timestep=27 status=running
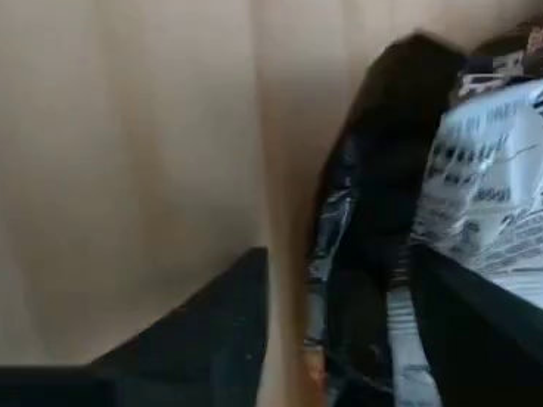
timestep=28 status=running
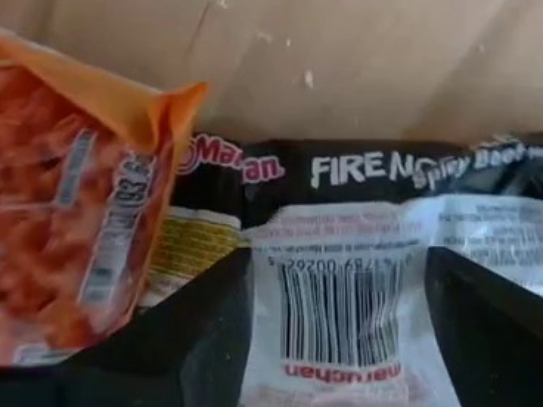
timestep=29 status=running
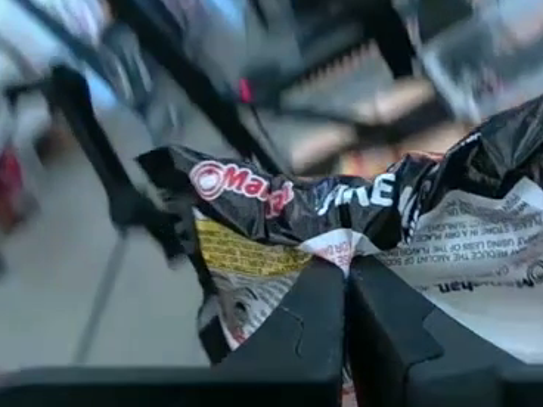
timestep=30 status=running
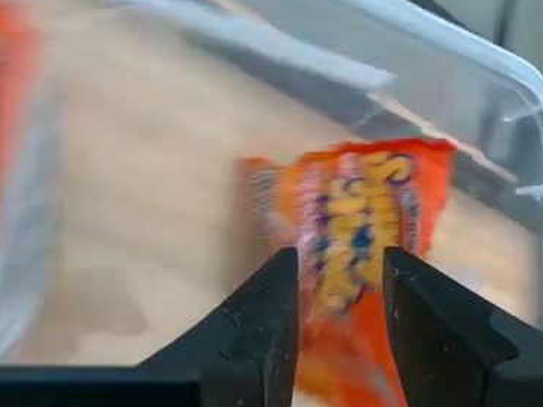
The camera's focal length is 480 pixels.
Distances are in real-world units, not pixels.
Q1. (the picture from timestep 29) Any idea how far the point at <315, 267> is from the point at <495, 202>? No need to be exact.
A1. 2 in

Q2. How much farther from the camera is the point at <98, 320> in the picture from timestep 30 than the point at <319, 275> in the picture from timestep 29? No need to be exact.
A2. 6 in

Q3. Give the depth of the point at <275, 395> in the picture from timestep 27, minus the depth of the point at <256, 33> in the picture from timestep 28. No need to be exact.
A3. 1 in

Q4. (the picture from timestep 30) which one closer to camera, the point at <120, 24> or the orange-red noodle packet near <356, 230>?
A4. The orange-red noodle packet near <356, 230>

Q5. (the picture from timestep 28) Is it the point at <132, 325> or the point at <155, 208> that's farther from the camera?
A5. The point at <155, 208>

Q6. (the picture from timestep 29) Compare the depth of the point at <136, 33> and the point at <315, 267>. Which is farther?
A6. The point at <136, 33>

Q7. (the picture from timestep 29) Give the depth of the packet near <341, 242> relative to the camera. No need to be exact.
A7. 4 in

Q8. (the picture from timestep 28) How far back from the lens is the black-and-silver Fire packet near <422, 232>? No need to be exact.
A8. 4 in

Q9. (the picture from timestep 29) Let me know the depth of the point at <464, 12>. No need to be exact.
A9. 25 in

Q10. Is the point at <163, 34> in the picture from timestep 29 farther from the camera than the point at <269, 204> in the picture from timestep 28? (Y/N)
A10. Y

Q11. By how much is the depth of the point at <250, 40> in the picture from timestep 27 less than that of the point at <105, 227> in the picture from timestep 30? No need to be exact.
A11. 6 in

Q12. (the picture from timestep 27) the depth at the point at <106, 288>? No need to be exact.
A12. 4 in

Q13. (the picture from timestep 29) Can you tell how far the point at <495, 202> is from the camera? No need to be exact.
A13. 4 in

